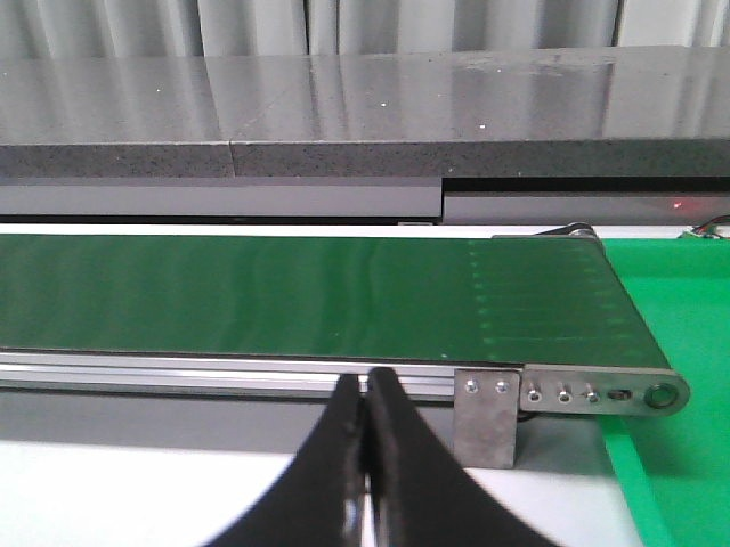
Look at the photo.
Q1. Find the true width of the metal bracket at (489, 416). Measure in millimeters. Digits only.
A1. 33

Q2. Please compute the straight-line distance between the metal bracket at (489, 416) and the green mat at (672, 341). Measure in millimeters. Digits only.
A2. 195

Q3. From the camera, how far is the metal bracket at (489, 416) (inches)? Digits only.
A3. 12.0

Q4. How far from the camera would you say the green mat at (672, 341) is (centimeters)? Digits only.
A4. 41.6

